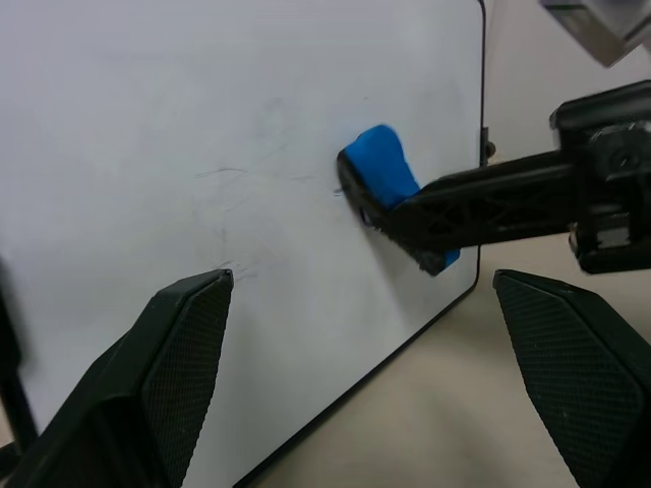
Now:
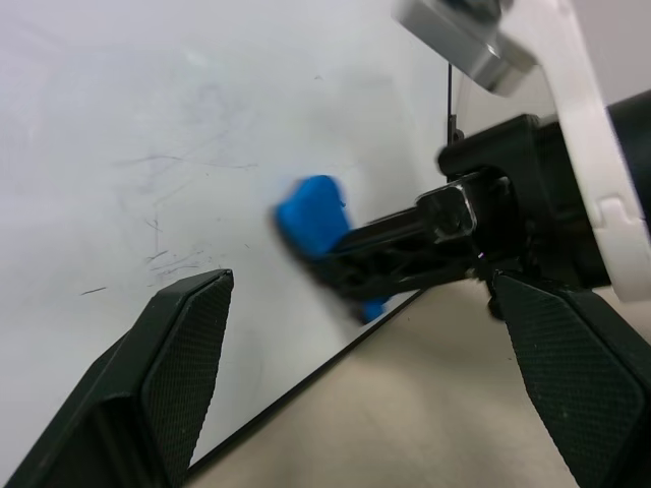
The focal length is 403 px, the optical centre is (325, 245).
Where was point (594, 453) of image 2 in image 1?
on the gripper
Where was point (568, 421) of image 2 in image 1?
on the gripper
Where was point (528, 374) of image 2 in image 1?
on the gripper
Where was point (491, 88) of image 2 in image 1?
moved
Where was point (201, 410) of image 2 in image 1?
on the gripper
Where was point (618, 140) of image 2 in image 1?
out of view
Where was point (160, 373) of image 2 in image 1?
on the gripper
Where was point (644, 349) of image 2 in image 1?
on the gripper
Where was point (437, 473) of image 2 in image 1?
out of view
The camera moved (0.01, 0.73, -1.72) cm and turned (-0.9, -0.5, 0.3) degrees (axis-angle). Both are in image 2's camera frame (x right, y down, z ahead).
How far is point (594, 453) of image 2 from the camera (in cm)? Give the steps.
In image 1: it moves with the camera, so can't triangulate
Estimated depth ≈ 6.7 cm
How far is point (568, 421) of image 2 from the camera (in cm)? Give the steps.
In image 1: it moves with the camera, so can't triangulate
Estimated depth ≈ 7.4 cm
